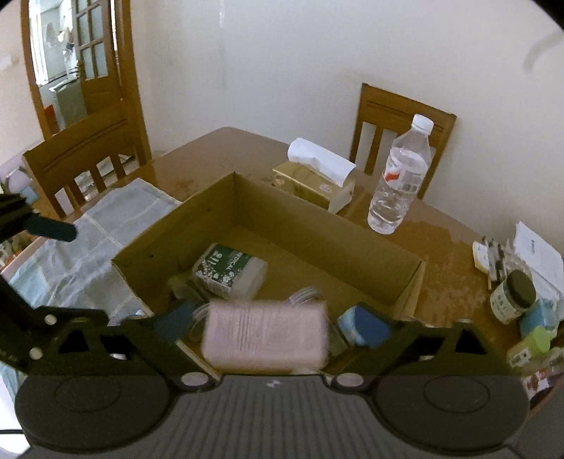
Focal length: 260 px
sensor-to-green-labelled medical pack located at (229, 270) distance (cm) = 33
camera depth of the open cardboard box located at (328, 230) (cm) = 33
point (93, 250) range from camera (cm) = 39
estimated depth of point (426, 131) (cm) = 31
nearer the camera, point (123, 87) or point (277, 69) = point (277, 69)
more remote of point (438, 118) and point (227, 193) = point (438, 118)
